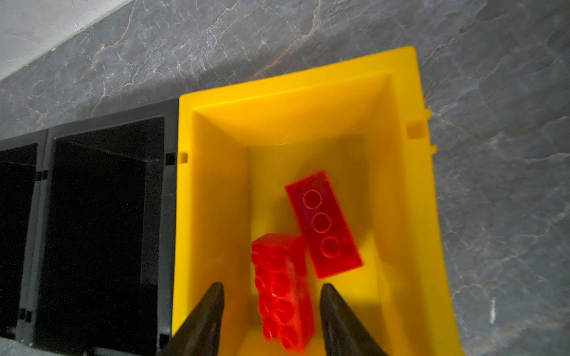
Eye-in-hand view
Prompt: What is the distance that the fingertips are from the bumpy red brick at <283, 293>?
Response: about 24 mm

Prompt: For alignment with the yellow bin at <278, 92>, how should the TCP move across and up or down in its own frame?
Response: 4 mm right and 79 mm up

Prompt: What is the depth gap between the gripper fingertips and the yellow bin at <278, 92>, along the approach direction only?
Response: about 43 mm

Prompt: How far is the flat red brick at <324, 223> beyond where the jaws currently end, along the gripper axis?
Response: about 46 mm

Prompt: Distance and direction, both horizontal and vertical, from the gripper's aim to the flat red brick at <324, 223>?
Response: 36 mm right and 0 mm up

